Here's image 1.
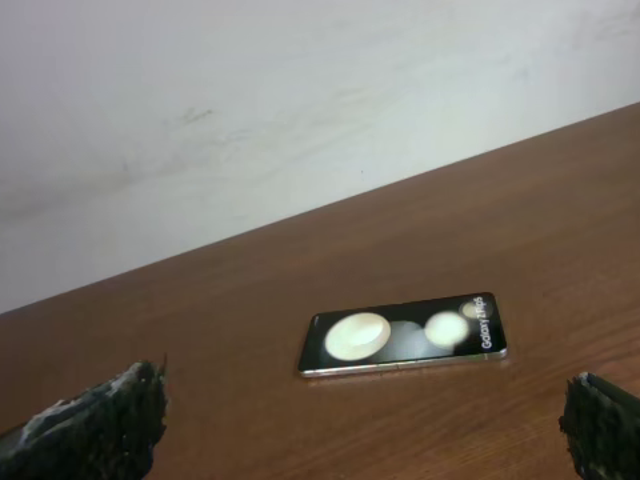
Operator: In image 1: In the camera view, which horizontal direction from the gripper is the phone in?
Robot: Right.
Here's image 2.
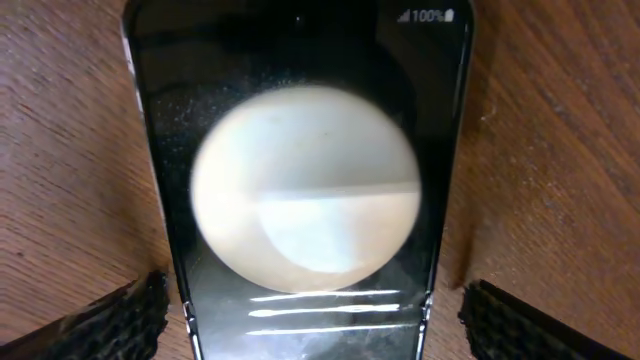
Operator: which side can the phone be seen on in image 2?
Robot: Left.
